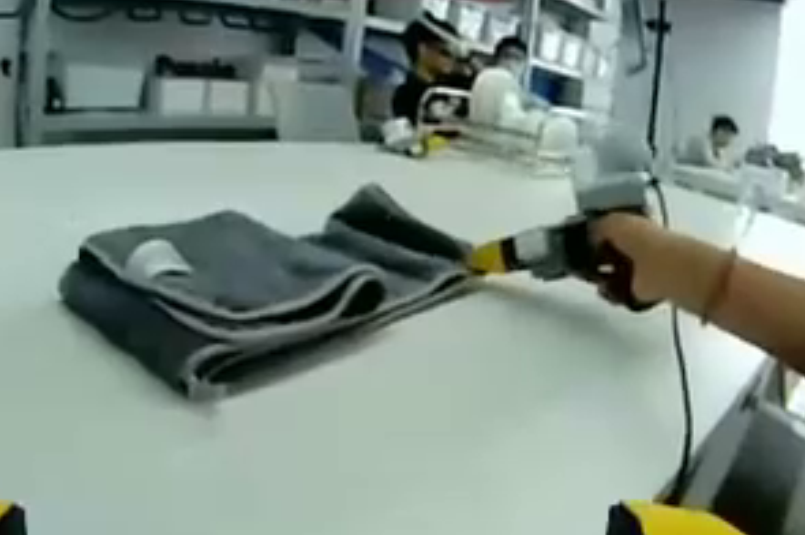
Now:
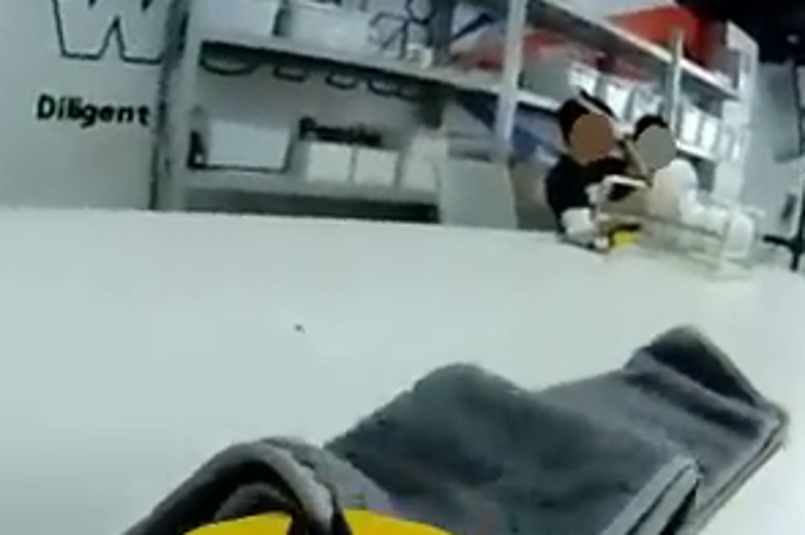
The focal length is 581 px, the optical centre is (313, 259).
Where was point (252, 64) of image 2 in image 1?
[106, 8]
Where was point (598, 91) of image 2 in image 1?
[450, 13]
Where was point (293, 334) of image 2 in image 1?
[68, 220]
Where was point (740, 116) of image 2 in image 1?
[607, 35]
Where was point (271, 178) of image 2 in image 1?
[127, 116]
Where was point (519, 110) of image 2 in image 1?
[368, 35]
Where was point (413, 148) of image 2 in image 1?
[262, 77]
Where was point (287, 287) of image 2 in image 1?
[82, 191]
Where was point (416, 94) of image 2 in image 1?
[269, 25]
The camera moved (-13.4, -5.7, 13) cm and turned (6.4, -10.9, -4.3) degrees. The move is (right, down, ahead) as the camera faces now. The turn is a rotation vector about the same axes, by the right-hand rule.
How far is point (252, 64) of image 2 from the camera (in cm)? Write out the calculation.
In image 1: (106, 8)
Lens distortion: too large to triangulate
Estimated depth ≈ 271.2 cm
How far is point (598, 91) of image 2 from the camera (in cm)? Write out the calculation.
In image 1: (450, 13)
Lens distortion: too large to triangulate
Estimated depth ≈ 300.3 cm
